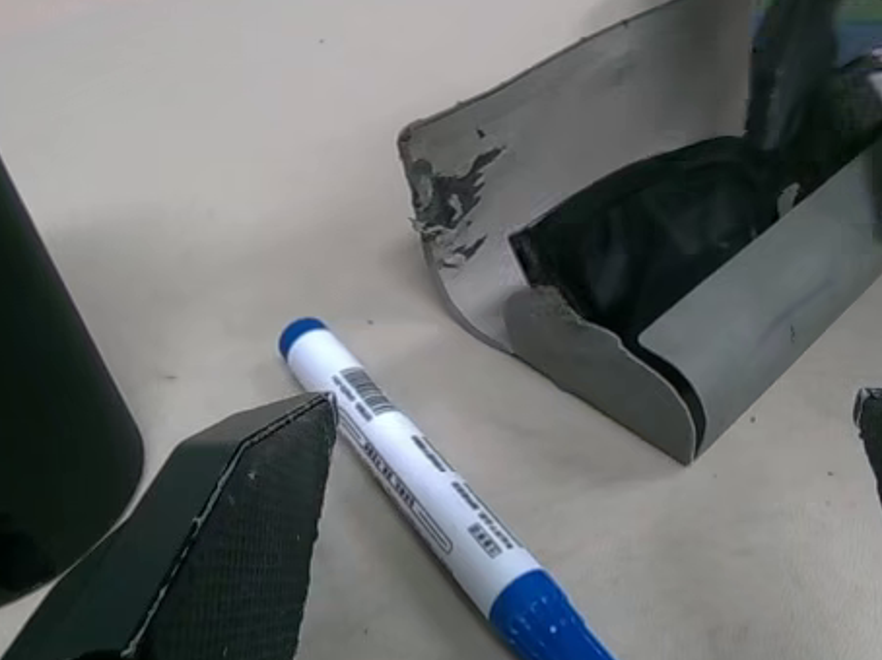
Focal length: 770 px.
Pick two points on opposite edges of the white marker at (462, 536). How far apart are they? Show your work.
Physical span ≈ 1.3 cm
Edges: (440, 556), (490, 513)
Span in pixels = √((490 - 440)² + (556 - 513)²) = 66 px
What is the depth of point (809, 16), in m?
0.197
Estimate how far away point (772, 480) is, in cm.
16.6
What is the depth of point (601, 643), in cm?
13.5
